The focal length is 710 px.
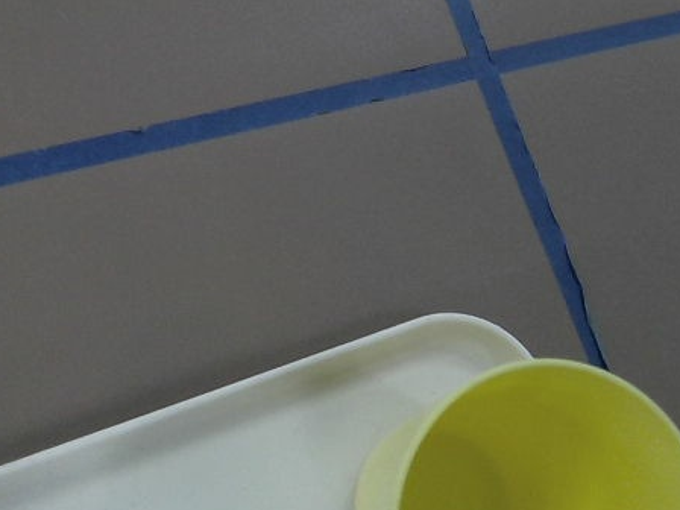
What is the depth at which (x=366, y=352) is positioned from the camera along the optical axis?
0.764ft

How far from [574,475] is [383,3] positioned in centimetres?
18.6

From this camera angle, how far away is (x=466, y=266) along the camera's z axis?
25.6cm

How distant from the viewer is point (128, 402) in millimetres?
222

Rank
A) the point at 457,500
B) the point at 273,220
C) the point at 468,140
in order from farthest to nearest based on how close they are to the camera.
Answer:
the point at 468,140, the point at 273,220, the point at 457,500

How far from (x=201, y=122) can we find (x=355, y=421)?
117 millimetres

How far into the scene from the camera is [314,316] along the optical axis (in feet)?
0.789

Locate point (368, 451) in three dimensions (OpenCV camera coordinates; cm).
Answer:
(0.9, 6.5, 23.0)

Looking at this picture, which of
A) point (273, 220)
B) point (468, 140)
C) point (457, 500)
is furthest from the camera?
point (468, 140)

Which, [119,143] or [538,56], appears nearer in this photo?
[119,143]

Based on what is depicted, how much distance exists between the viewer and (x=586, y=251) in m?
0.268

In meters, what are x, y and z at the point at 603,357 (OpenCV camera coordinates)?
(0.097, 0.038, 0.257)

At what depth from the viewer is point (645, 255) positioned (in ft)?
0.893

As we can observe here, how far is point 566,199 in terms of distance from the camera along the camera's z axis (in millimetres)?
272

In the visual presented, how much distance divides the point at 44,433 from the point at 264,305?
3.09 inches

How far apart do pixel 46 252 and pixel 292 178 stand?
0.085 metres

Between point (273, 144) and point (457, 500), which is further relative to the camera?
point (273, 144)

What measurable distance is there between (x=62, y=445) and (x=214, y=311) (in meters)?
0.061

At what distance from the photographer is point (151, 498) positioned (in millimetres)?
214

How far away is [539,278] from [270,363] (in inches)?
4.11

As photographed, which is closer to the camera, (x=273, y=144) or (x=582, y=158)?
(x=273, y=144)

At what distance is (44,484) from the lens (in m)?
0.208

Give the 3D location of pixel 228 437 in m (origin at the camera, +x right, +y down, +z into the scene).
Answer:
(-0.035, 0.058, 0.223)
